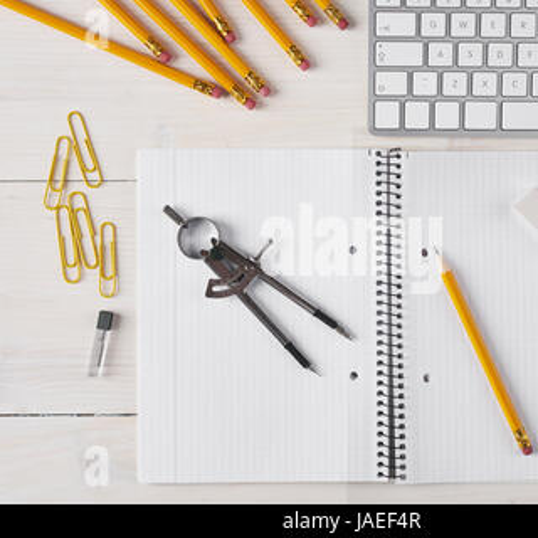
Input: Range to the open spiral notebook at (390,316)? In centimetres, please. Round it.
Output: 62
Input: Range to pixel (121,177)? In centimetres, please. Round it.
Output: 62
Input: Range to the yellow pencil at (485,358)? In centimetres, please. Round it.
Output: 61
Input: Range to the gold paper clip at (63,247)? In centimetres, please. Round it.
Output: 62
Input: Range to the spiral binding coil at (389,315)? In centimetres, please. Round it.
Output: 62
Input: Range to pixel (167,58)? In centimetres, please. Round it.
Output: 62
